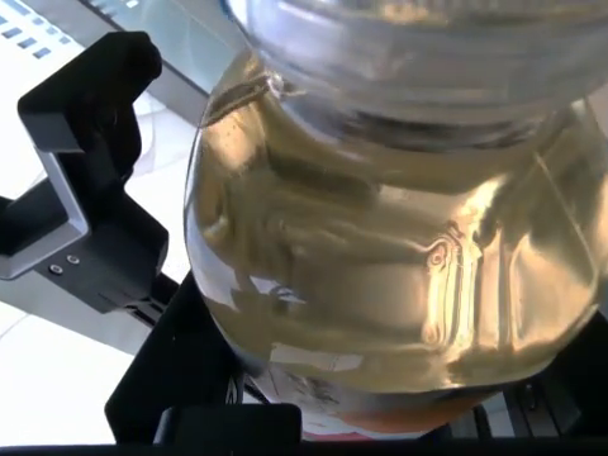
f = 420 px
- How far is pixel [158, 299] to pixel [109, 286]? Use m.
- About 0.036 metres
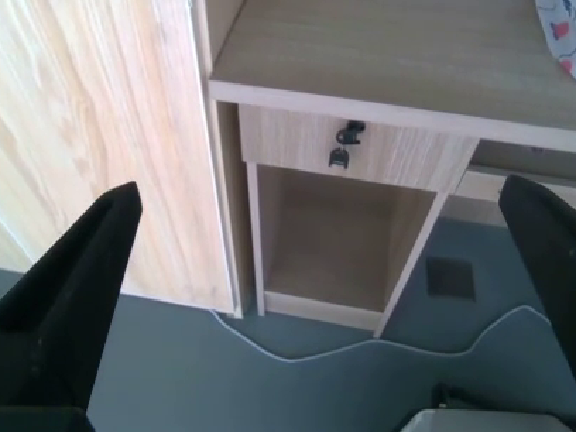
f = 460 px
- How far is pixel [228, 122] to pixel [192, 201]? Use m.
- About 0.157 metres
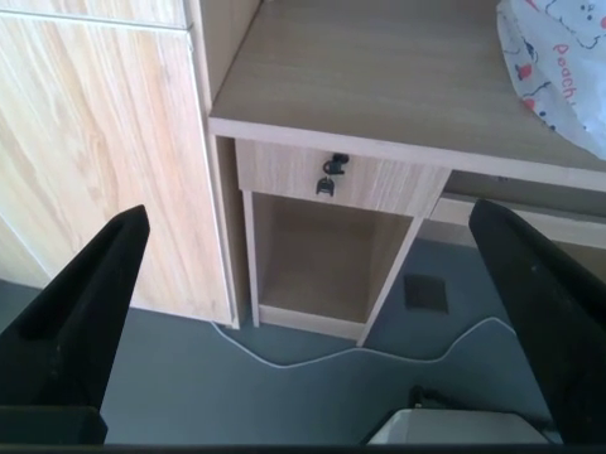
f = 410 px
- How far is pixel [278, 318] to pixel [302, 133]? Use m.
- About 0.631 metres
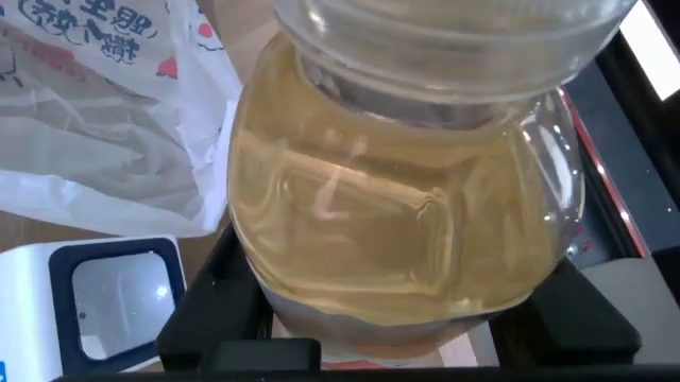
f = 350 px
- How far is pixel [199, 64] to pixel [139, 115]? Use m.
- About 0.091 metres
